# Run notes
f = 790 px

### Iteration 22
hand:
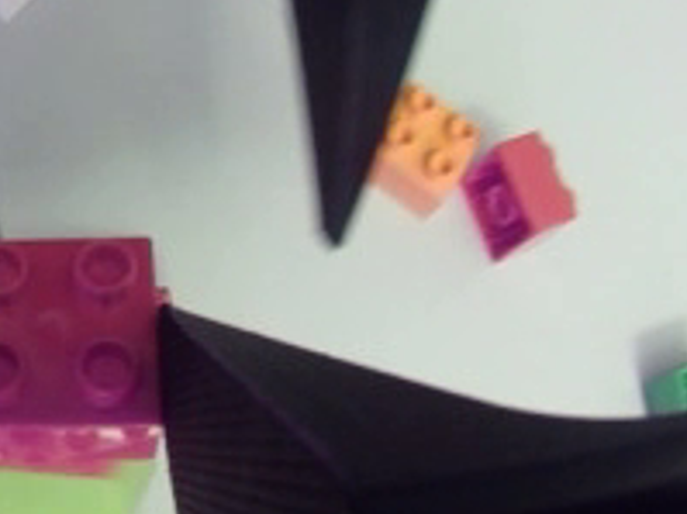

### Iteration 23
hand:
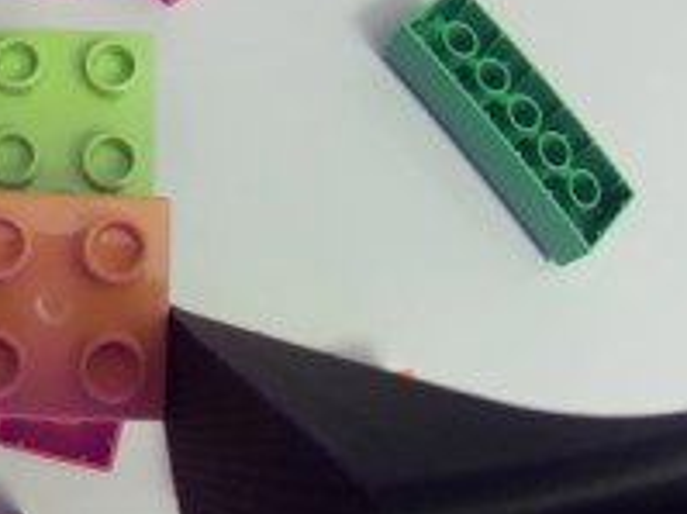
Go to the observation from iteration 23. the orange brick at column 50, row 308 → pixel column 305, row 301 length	14 centimetres.
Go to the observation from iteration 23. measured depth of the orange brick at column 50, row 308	10 centimetres.

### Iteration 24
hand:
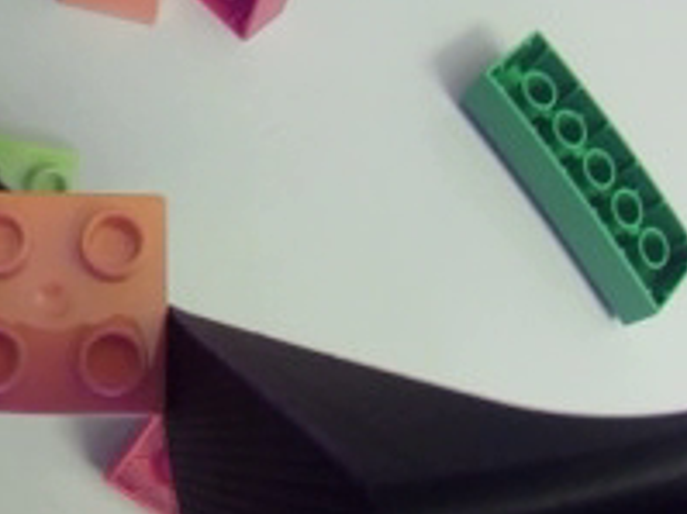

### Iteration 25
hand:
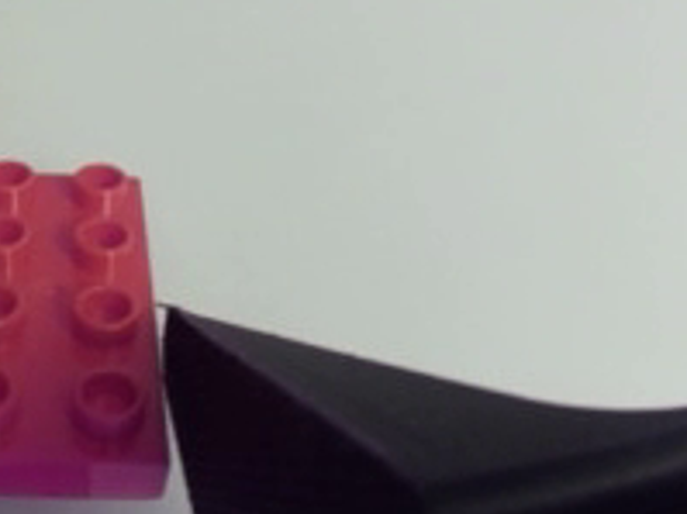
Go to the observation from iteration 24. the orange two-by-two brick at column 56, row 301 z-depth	10 centimetres.
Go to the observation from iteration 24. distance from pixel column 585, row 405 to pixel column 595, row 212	6 centimetres.
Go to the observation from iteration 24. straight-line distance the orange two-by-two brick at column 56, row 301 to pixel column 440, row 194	16 centimetres.
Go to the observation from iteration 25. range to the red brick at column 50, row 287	11 centimetres.
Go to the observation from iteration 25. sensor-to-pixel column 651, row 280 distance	20 centimetres.
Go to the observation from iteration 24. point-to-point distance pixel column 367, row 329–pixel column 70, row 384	13 centimetres.
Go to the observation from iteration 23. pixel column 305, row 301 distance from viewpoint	23 centimetres.
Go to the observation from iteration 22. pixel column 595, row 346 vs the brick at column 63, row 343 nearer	The brick at column 63, row 343.
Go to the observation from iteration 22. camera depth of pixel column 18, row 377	10 centimetres.
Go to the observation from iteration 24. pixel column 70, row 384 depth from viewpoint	10 centimetres.
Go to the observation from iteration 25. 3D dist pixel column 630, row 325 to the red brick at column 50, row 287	15 centimetres.
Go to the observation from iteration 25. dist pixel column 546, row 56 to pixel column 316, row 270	10 centimetres.
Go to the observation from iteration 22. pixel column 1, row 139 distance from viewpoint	23 centimetres.
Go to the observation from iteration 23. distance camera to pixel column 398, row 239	25 centimetres.
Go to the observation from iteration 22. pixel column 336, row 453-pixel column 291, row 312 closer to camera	Pixel column 336, row 453.
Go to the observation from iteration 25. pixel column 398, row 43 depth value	21 centimetres.
